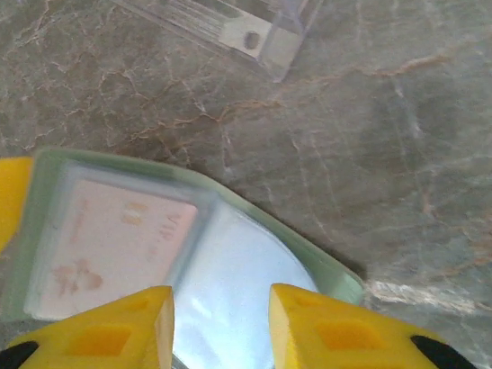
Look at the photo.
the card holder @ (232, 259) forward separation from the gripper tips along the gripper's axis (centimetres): 6.2
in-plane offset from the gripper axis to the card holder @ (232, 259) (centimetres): right 0.6 / down 4.0
